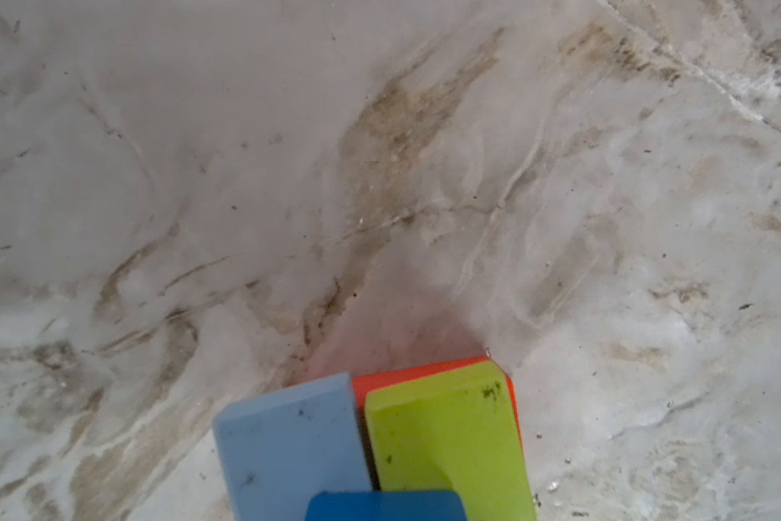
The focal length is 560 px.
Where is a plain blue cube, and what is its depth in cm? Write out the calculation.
Position in the image: (287, 437)
Edge pixels: (225, 482), (364, 448)
Size in the image = sqrt((364 - 225)^2 + (482 - 448)^2) = 143 px
True size ≈ 2.9 cm
Depth = focal length * true size / size in the image = 560 * 2.9 / 143 = 11.4 cm
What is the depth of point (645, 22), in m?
0.161
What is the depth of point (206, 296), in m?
0.160
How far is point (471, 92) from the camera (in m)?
0.161
